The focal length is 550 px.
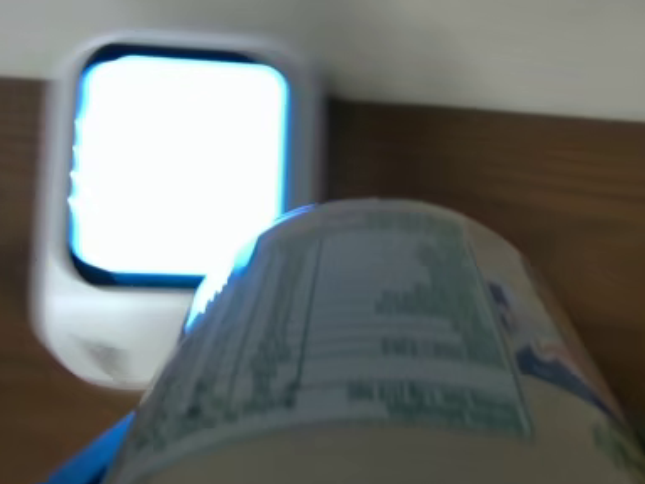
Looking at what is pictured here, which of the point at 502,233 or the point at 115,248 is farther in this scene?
the point at 502,233

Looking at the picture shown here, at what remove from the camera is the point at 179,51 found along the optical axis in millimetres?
213

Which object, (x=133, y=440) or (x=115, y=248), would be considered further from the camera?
(x=115, y=248)

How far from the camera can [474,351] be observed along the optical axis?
2.43 inches

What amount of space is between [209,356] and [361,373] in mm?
22

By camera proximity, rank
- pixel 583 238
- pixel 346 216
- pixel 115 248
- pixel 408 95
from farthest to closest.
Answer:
pixel 408 95 > pixel 583 238 > pixel 115 248 > pixel 346 216

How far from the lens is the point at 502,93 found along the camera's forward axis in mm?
312

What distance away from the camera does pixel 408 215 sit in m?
0.087

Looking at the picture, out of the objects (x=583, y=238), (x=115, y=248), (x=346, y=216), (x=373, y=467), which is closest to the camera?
(x=373, y=467)

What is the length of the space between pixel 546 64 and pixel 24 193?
27.9cm

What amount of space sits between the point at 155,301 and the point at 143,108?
0.232 ft

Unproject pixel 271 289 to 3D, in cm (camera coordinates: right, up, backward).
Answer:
(-0.7, -0.6, -7.6)

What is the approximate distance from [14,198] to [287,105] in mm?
152

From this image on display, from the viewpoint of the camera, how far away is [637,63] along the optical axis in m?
0.288

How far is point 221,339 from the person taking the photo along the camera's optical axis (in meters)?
0.071

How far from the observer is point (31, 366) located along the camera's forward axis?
9.80 inches

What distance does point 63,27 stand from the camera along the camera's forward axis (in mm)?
267

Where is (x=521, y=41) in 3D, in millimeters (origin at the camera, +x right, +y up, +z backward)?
(102, 103, -274)

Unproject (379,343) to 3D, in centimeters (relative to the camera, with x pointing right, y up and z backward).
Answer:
(0.7, -1.2, -6.2)

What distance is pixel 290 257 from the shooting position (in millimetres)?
82

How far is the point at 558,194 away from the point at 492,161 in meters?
0.042

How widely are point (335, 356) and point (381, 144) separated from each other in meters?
0.256

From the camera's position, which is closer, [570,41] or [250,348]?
[250,348]
